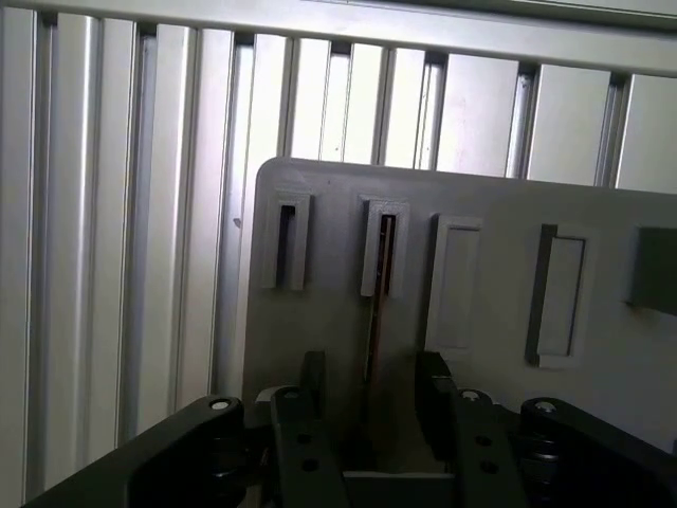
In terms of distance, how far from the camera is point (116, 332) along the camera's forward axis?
0.181m

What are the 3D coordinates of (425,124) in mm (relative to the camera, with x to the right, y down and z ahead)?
(36, -56, 175)

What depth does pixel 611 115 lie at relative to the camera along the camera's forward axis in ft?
0.580

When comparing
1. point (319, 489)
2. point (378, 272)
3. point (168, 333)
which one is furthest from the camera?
point (168, 333)

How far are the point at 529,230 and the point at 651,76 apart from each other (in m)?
0.085

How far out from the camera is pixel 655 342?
0.586 feet

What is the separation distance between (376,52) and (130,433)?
0.647 feet

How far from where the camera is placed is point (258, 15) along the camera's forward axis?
0.168 meters

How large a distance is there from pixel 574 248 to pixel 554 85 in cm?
6.9

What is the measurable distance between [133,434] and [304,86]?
0.170 metres

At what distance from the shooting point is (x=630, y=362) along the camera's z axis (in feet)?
0.587

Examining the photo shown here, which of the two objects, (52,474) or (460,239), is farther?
(52,474)

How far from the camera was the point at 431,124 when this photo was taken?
0.574ft

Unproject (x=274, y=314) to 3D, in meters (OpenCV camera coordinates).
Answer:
(-0.027, 0.023, 0.173)

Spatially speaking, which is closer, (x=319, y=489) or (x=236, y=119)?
(x=319, y=489)

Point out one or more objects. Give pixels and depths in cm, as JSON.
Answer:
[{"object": "holder", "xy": [497, 202], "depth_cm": 17.0}]

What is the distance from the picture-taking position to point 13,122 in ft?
0.561

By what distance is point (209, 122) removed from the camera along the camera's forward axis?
17.3 cm
